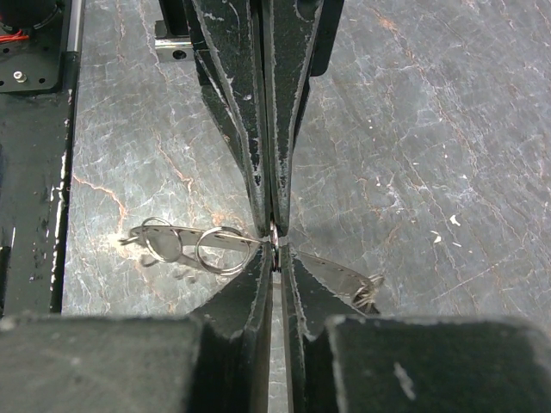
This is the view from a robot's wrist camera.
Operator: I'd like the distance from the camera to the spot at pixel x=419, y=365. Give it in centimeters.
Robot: ~3.1cm
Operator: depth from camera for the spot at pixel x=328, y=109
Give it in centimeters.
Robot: ~37.3cm
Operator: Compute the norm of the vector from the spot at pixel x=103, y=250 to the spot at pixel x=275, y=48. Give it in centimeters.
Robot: ~27.2cm
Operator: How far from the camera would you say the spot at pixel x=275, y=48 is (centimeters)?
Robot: ~11.8cm
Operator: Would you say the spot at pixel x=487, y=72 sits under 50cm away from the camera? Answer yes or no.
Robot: yes
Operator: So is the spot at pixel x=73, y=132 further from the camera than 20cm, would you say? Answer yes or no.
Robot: yes
